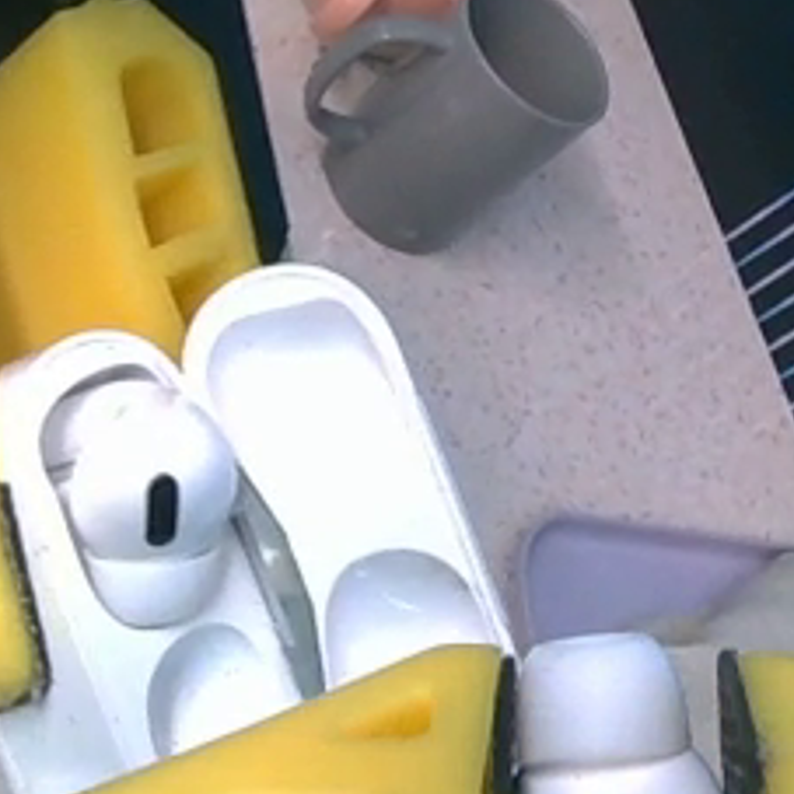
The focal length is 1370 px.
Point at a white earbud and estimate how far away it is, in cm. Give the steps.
Location: (145, 466)
Edge pixels: (109, 382), (198, 614)
Apparent size = sqrt((198 - 109)^2 + (614 - 382)^2) = 248 px
Physical size: about 2.4 cm
Depth = focal length * physical size / apparent size = 1370 * 2.4 / 248 = 13.3 cm
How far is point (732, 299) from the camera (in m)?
0.803
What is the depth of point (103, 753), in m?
0.127
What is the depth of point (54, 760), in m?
0.131
